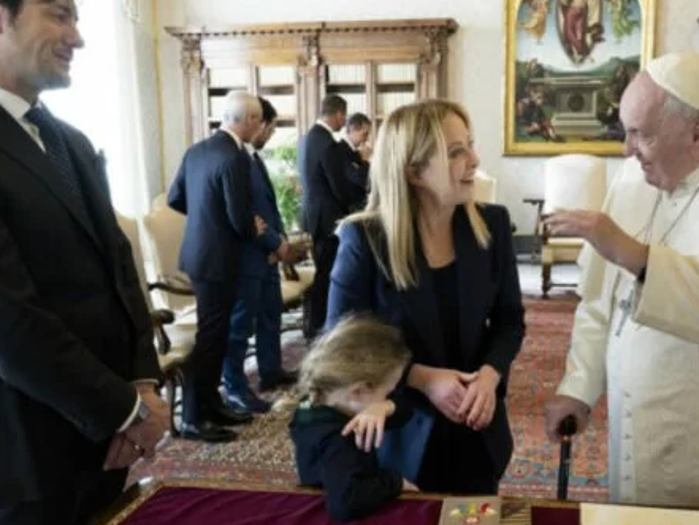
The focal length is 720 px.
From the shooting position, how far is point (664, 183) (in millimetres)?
1546

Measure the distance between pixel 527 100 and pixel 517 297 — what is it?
721 cm

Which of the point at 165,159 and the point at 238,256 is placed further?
the point at 165,159

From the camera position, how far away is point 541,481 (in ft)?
10.4

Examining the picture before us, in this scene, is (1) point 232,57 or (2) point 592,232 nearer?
(2) point 592,232

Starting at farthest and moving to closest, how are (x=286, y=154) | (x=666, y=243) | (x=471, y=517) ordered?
1. (x=286, y=154)
2. (x=666, y=243)
3. (x=471, y=517)

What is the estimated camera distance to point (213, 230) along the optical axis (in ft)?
12.5

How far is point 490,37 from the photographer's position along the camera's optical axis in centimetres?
853

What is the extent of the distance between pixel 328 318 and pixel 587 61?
7.64 metres

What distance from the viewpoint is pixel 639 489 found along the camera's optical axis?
1582 millimetres

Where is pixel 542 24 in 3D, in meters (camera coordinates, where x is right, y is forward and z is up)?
(2.30, 8.38, 2.84)

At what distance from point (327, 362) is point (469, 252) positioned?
469mm

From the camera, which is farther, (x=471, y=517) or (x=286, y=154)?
(x=286, y=154)

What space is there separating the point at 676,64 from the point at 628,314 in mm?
566

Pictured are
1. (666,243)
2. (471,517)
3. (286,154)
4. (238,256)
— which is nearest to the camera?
(471,517)

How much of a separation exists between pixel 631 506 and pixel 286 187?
22.0ft

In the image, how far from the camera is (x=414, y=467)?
1.72m

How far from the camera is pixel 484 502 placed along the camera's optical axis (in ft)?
4.22

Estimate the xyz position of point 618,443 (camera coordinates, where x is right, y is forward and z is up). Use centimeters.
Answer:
(63, 164, -42)

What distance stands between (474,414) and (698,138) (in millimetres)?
772

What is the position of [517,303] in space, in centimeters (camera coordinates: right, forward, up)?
(44, 186, -11)

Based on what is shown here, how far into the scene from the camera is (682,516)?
119 centimetres

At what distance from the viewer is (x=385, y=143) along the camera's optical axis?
1719 mm
